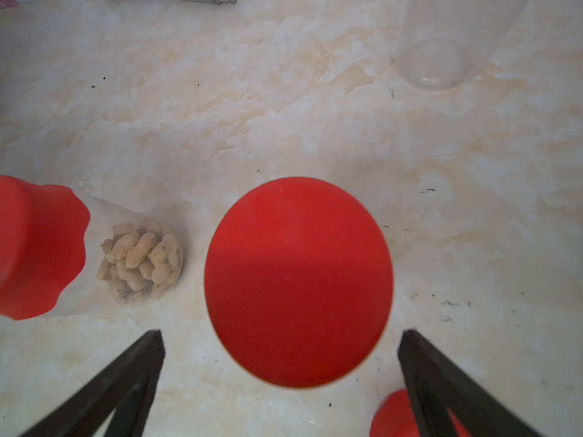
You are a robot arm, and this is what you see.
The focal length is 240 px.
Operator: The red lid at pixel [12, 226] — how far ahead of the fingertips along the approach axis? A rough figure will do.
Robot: 3 centimeters more.
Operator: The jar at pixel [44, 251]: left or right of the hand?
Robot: My answer: left.
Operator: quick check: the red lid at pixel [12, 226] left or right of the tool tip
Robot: Left!
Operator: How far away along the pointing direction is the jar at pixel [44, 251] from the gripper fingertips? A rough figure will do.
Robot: The jar at pixel [44, 251]: 3 centimeters.
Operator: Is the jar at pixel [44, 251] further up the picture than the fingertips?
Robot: Yes.
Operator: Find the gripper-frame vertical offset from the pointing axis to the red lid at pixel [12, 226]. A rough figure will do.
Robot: You'd move 3 centimeters up.
